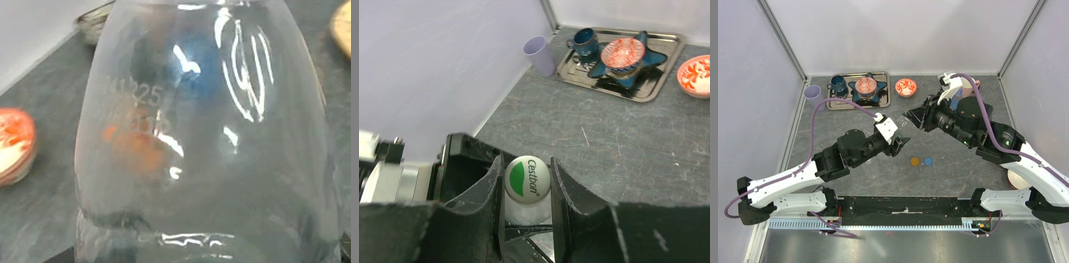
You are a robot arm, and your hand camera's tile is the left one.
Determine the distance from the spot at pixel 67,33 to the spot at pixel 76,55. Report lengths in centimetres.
6.7
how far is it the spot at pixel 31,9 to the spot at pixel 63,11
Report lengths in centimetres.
6.0
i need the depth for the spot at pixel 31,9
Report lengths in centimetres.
75.0
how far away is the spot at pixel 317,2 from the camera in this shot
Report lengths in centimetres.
70.5
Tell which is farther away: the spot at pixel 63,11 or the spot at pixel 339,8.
spot at pixel 63,11
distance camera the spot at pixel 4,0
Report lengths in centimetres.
71.3
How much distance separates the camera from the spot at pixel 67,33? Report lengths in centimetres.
79.6
